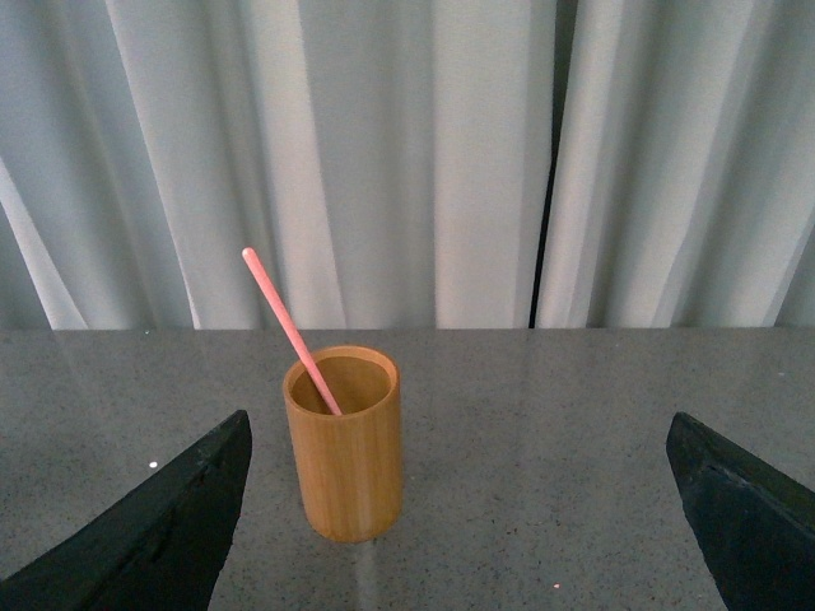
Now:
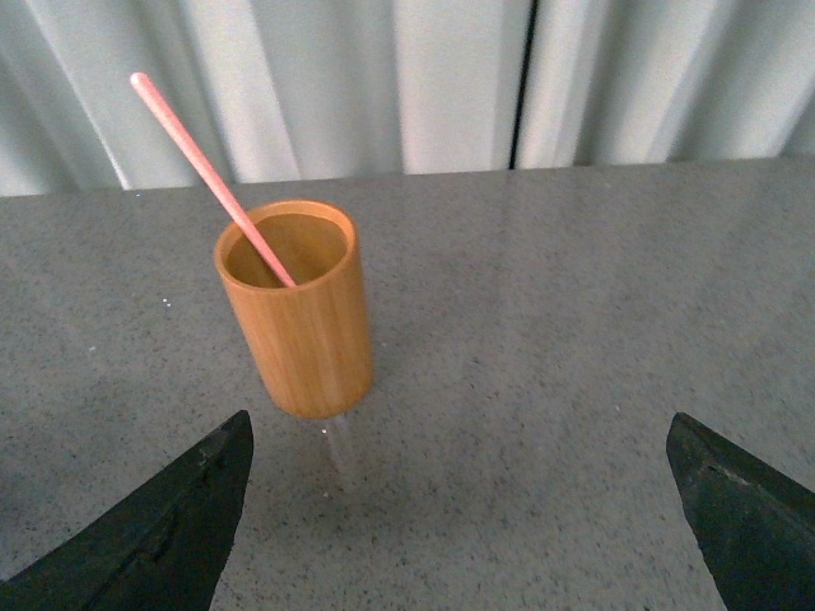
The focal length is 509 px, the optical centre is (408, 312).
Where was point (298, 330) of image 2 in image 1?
[344, 453]
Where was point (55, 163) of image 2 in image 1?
[142, 304]
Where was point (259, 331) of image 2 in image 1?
[310, 453]
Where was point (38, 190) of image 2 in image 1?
[124, 325]
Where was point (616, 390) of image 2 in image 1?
[629, 533]
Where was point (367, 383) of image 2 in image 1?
[396, 512]
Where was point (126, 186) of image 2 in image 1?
[197, 326]
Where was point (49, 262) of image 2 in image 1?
[125, 387]
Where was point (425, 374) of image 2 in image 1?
[450, 508]
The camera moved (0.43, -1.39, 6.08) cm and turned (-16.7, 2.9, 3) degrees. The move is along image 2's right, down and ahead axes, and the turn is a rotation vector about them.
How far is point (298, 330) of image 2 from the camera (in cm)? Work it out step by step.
Same point in image 1: (344, 453)
Lens distortion: small
With the camera's turn undone = (344, 453) rotated by (16.7, -2.9, -3) degrees = (324, 305)
Shift in x = 324 - 298 = 26 px
Pixels from centre = 324 - 408 = -84 px
Depth = (focal length · move right - pixels from centre · move ahead) / shift = (509 · 0.43 - (-84) · 6.08) / 26 = (218.87 - (-510.72)) / 26 = 729.59 / 26 = 28.1 cm
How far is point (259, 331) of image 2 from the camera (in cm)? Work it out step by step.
Same point in image 1: (310, 453)
Lens distortion: small
With the camera's turn undone = (310, 453) rotated by (16.7, -2.9, -3) degrees = (291, 307)
Shift in x = 291 - 259 = 32 px
Pixels from centre = 291 - 408 = -117 px
Depth = (focal length · move right - pixels from centre · move ahead) / shift = (509 · 0.43 - (-117) · 6.08) / 32 = (218.87 - (-711.36)) / 32 = 930.23 / 32 = 29.1 cm
